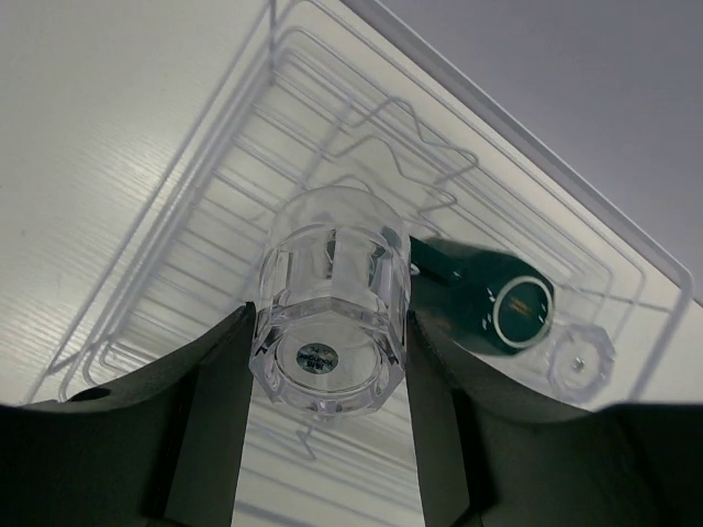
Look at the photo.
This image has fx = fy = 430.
- the surface at (479, 114) vs the surface at (371, 385) depth delta: 10 inches
- the surface at (479, 114) to the surface at (383, 170) straight line: 4 inches
- the surface at (56, 363) to the surface at (171, 116) straight line: 8 inches
- sensor-to-surface at (171, 116) distance: 13 inches
- farther one between the surface at (56, 363) and the surface at (383, 170): the surface at (383, 170)
- distance to the surface at (565, 165) minus distance to the surface at (31, 186): 4 inches
